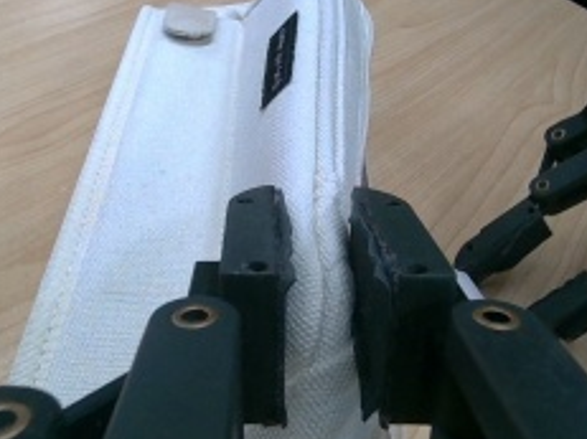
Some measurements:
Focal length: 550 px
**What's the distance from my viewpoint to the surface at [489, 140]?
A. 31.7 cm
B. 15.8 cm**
A

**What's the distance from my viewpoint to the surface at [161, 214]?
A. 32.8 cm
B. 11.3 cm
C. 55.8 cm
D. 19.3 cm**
D

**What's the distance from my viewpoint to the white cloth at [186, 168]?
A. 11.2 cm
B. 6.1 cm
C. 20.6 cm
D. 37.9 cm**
C

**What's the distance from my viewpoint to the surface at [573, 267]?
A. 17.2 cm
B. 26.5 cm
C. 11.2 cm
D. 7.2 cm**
B

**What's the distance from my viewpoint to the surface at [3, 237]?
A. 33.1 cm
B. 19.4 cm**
B

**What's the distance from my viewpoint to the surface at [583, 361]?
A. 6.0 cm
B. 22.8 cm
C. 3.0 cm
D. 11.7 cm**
B

